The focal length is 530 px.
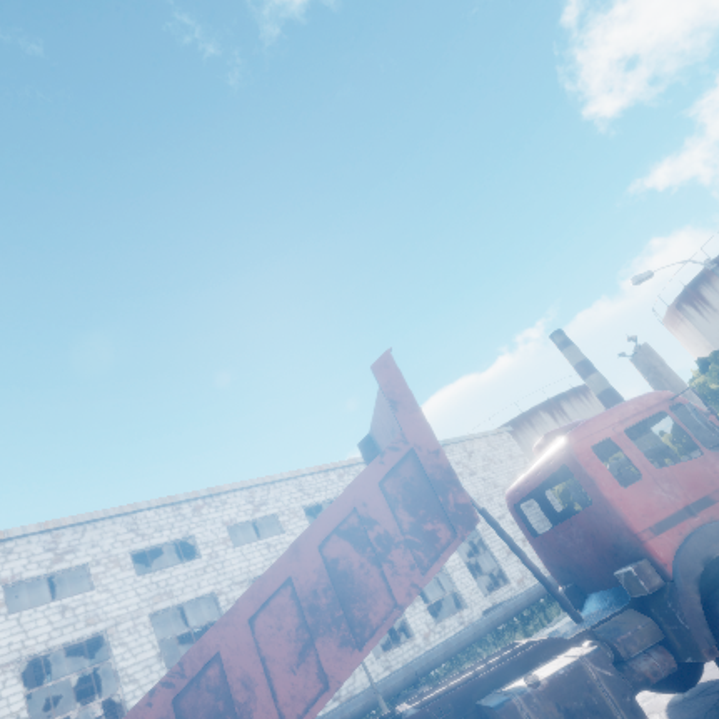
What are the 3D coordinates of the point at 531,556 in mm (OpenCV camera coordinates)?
(10611, 12772, 34438)

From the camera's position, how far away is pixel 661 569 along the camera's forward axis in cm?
668

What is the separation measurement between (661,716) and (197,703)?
6620 millimetres

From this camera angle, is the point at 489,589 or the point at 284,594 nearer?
the point at 284,594

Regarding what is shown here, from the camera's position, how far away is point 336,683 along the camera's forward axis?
5.58 meters

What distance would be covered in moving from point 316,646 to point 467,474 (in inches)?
1255

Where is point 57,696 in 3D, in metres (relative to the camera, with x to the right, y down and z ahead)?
(-17.88, 20.14, 28.27)

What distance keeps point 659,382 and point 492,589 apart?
1102 inches

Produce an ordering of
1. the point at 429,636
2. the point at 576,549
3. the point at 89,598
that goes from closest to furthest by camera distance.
the point at 576,549
the point at 89,598
the point at 429,636

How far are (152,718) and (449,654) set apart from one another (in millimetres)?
17486

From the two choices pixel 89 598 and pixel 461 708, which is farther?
pixel 89 598

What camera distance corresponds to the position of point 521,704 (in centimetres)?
559

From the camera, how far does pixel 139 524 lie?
20645 millimetres

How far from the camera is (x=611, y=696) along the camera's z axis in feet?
18.8

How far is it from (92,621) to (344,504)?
1605 centimetres

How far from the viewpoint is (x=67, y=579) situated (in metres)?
22.2

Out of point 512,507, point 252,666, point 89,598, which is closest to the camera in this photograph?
point 252,666

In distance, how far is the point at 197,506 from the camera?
2281cm

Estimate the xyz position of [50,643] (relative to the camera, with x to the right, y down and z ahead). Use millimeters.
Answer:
(-10373, 9638, 16145)

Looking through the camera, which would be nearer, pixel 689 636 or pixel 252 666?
pixel 252 666

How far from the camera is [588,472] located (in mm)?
7214

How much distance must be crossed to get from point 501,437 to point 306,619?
3802cm

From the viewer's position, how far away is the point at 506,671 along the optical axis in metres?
6.53
